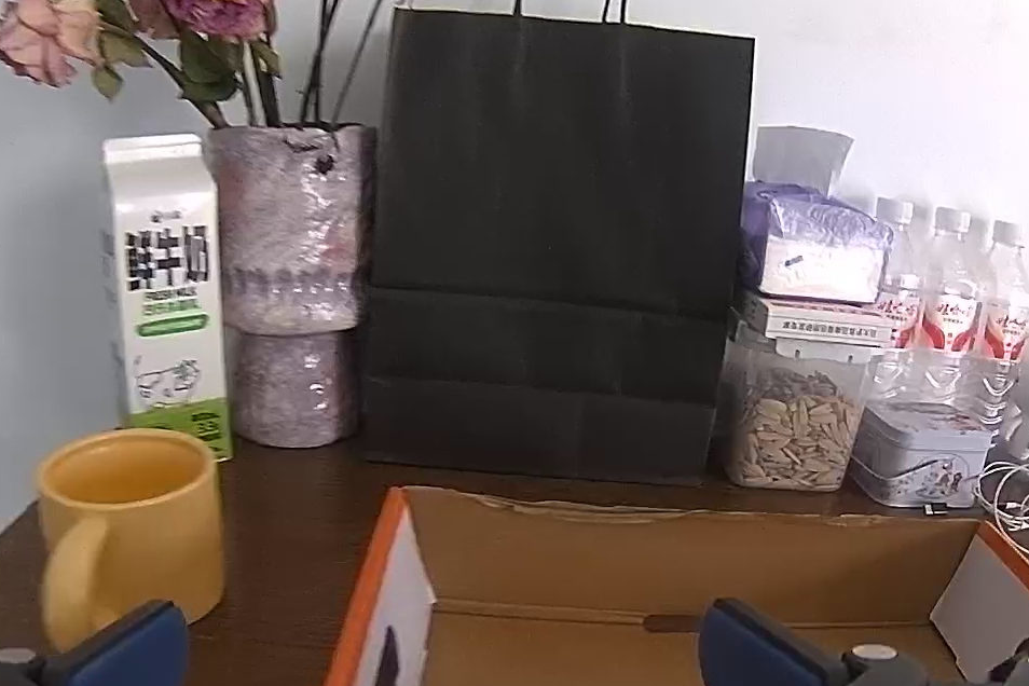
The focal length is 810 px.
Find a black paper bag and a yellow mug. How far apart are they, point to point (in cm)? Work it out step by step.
Black paper bag: pixel (558, 241), depth ~ 54.6 cm
Yellow mug: pixel (131, 524), depth ~ 35.4 cm
Gap in the image plane ~ 28.2 cm
Depth gap = 54.6 - 35.4 = 19.2 cm
Straight-line distance = sqrt(gap in the image plane**2 + depth gap**2) = sqrt(28.2**2 + 19.2**2) = 34.1 cm
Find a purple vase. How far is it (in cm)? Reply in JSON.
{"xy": [295, 283], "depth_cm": 55.7}
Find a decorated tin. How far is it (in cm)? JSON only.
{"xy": [925, 451], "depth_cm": 54.0}
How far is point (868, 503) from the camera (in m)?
0.562
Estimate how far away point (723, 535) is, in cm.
39.0
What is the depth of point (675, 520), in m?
0.390
